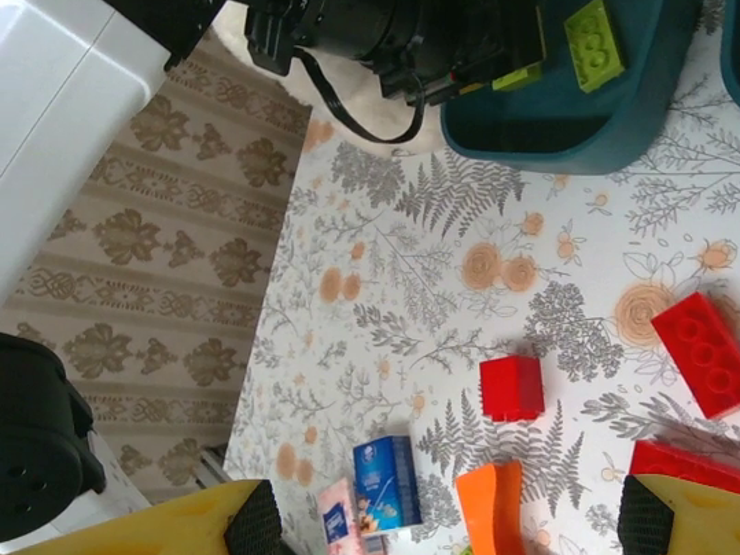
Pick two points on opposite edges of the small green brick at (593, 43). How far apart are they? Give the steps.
Real size ≈ 3.1 cm
Opposite edges: (571, 51), (613, 38)
Size in pixels = √((613 - 571)² + (51 - 38)²) = 44 px
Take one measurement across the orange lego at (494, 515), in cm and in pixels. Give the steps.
Real size ≈ 3.9 cm
Opposite edges: (465, 523), (520, 510)
Size in pixels = √((520 - 465)² + (523 - 510)²) = 57 px
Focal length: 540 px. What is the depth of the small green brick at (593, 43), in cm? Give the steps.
Depth = focal length · real size / size in pixels = 540 · 3.1 / 44 = 38.0 cm
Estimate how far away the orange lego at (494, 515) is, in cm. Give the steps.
Depth = focal length · real size / size in pixels = 540 · 3.9 / 57 = 36.9 cm
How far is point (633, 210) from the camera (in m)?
0.36
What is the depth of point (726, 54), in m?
0.27
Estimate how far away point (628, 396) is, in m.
0.34
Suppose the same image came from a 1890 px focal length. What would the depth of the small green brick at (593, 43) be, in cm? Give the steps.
Depth = focal length · real size / size in pixels = 1890 · 3.1 / 44 = 133.2 cm
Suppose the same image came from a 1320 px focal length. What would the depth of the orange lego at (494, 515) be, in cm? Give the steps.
Depth = focal length · real size / size in pixels = 1320 · 3.9 / 57 = 90.3 cm
